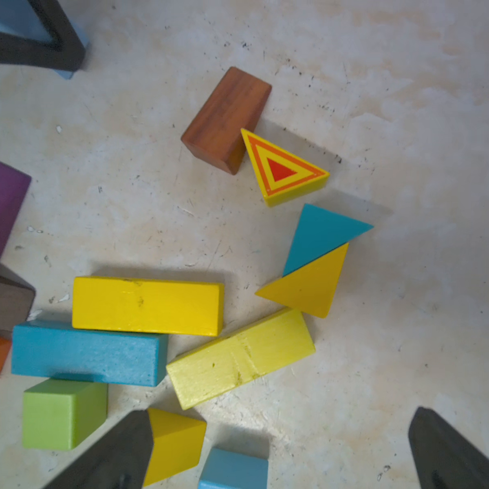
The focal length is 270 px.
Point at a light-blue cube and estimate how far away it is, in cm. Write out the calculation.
Pixel: (56, 350)
Opposite edges: (12, 345), (165, 361)
Size in the image = √((165 − 12)² + (361 − 345)²) = 154 px
True size ≈ 9.3 cm
Depth = focal length × true size / size in the image = 270 × 9.3 / 154 = 16.3 cm
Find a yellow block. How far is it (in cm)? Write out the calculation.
Pixel: (268, 345)
Opposite edges: (174, 387), (306, 327)
Size in the image = √((306 − 174)² + (387 − 327)²) = 145 px
True size ≈ 8.7 cm
Depth = focal length × true size / size in the image = 270 × 8.7 / 145 = 16.2 cm
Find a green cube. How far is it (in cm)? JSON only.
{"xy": [64, 406], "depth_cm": 15.3}
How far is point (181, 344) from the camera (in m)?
0.180
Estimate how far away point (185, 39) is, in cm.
17.8
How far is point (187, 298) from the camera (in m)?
0.166
